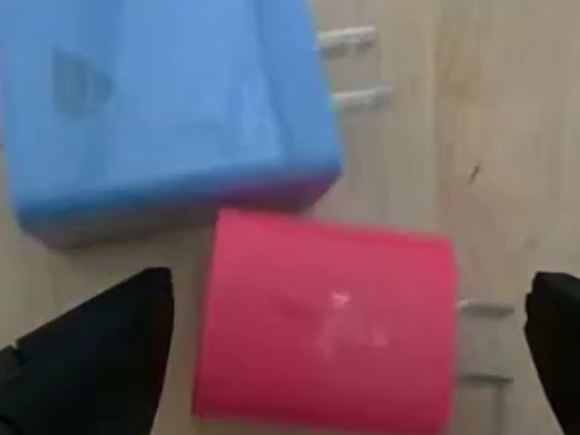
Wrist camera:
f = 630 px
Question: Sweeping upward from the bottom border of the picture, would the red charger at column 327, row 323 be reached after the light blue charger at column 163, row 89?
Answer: no

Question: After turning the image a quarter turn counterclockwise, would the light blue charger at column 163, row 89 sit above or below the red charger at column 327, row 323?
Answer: below

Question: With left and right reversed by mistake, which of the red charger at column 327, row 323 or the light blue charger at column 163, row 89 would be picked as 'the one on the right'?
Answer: the light blue charger

